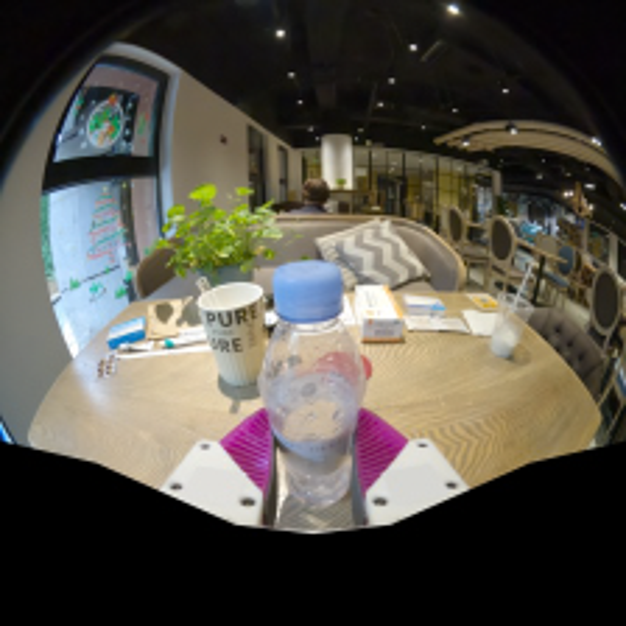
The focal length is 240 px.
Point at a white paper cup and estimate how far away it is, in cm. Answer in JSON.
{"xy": [233, 314], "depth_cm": 27.9}
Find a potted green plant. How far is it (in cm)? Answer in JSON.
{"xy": [210, 241], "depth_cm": 45.8}
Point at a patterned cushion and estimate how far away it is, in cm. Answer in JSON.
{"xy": [375, 255], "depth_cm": 123.0}
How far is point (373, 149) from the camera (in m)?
4.974
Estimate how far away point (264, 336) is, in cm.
32.9
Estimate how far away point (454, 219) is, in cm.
247.5
